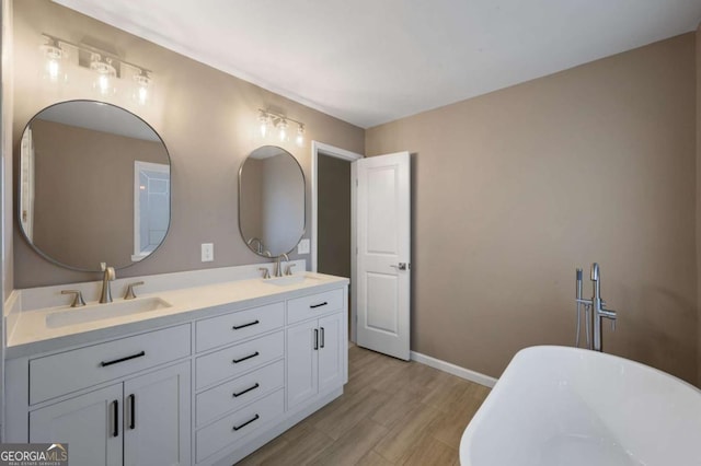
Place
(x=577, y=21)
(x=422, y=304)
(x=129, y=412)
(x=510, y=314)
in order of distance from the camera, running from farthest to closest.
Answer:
(x=422, y=304) > (x=510, y=314) > (x=577, y=21) > (x=129, y=412)

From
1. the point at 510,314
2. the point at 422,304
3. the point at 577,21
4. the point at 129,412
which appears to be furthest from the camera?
the point at 422,304

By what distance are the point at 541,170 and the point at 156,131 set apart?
264cm

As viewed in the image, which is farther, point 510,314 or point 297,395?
point 510,314

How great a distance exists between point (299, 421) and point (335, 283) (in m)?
0.95

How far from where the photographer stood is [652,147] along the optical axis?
5.85ft

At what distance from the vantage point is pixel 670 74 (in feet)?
5.67

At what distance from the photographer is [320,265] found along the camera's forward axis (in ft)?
15.2

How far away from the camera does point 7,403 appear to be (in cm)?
100

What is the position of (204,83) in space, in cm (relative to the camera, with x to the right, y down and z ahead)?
(-100, -102, 199)

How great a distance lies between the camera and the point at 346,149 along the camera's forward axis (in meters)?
3.05

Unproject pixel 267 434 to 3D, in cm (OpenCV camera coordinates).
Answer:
(-51, 124, 178)

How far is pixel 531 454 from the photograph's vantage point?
141cm

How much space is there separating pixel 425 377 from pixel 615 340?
138cm

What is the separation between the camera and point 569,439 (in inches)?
61.4

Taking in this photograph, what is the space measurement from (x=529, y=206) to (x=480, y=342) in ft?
3.93

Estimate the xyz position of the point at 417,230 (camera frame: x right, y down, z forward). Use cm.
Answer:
(67, -3, 288)

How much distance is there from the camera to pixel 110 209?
1.63m

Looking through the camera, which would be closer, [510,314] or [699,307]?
[699,307]

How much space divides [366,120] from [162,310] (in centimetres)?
251

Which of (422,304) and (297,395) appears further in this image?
(422,304)

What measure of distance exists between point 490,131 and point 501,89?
33cm

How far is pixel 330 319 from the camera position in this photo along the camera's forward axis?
7.02ft
